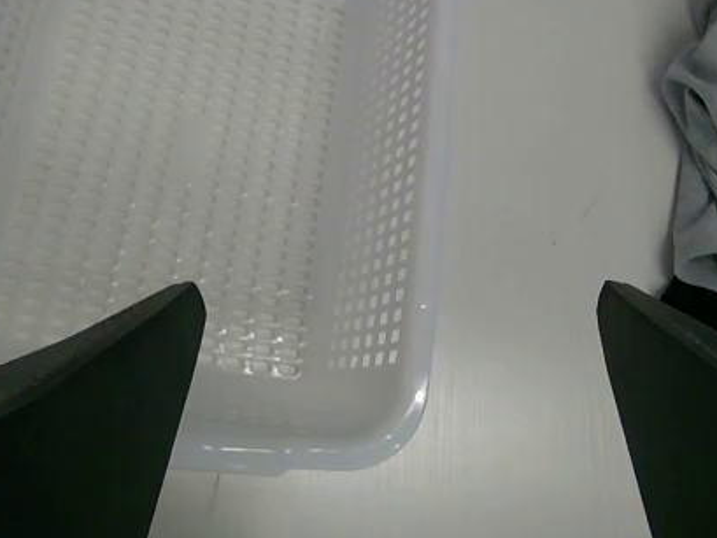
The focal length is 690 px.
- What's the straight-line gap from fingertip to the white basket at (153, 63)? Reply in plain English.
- Approximately 0.344 m.
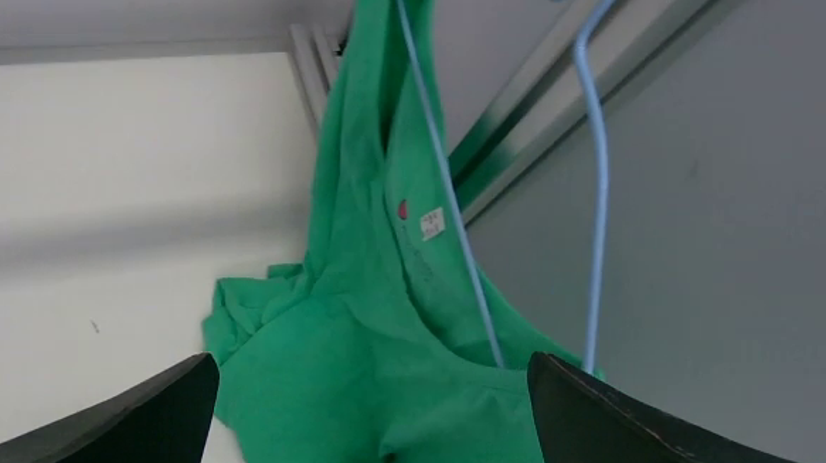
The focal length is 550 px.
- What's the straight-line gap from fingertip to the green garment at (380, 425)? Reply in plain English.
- Approximately 0.341 m.
